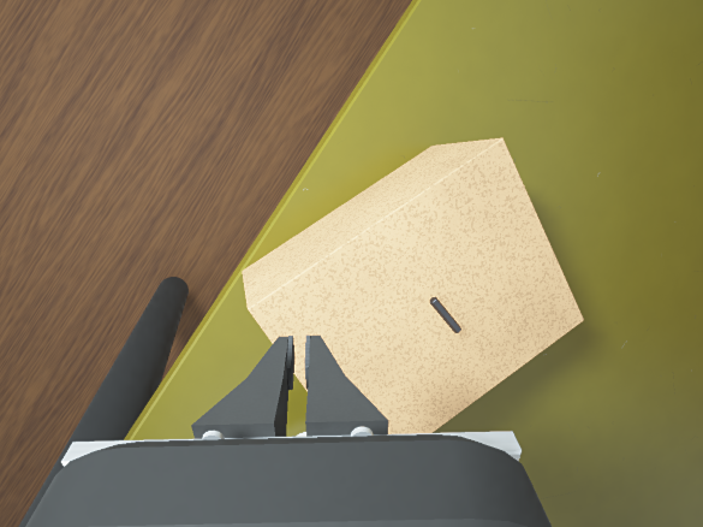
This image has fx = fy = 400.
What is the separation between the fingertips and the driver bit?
about 6 in
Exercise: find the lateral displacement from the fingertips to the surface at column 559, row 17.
right by 9 in
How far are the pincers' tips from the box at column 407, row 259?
about 6 in
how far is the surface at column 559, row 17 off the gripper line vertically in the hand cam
up by 4 in
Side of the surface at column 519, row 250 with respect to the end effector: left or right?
right
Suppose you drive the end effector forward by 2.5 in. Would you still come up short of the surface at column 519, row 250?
yes
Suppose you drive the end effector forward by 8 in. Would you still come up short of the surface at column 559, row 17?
yes
